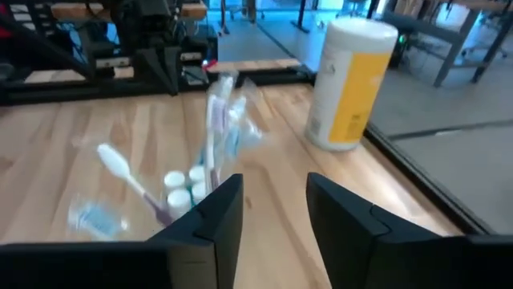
Q1. Which way should the end effector shift to line up with the yellow label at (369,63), left or right?
A1. Right.

Q2. what's the forward distance to the yellow label from the fingertips along the gripper's pointing direction
Measure in inches.
A2. 12.2 inches.

Q3. How far must I translate sideways so my jaws align with the toothbrush at (115,161)? Measure in inches.
A3. Left by 4.5 inches.

Q4. How far is it, along the gripper's heading, from the fingertips to the toothbrush at (115,161)? Measure in inches.
A4. 3.1 inches.

Q5. What vertical jog, in the gripper's frame, puts the fingertips in line with the yellow label? Measure in inches.
A5. Up by 1.1 inches.

